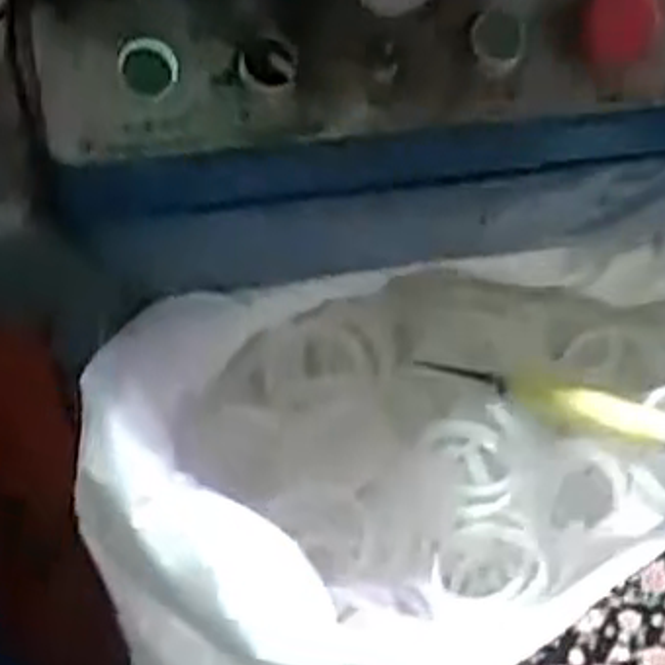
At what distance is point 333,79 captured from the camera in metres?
0.643

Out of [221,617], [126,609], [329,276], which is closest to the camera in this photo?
[221,617]

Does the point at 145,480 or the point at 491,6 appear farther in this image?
the point at 491,6

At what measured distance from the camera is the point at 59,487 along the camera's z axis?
0.771 meters

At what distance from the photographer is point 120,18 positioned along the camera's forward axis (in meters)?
0.642

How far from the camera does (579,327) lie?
77.9 cm

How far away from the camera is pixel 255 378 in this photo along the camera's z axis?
2.473 feet

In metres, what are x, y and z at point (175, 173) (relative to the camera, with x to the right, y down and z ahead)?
(-0.079, -0.080, 0.644)

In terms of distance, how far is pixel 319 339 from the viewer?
787mm

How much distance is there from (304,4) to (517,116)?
0.126 meters

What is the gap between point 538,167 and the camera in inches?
26.87

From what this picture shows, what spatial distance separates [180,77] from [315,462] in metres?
0.214

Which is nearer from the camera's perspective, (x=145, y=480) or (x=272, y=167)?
(x=145, y=480)

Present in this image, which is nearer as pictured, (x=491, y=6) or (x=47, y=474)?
(x=491, y=6)

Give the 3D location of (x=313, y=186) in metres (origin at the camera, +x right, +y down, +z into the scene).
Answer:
(-0.009, -0.076, 0.660)

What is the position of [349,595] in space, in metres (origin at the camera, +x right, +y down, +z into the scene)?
(0.008, 0.136, 0.630)

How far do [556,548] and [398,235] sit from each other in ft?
0.631

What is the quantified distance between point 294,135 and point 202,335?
0.117 m

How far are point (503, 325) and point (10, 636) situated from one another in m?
0.373

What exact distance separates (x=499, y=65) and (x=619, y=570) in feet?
0.935

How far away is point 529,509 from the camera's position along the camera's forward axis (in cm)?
68.0

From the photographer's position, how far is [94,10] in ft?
2.108

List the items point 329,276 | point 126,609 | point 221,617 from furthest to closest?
point 329,276
point 126,609
point 221,617
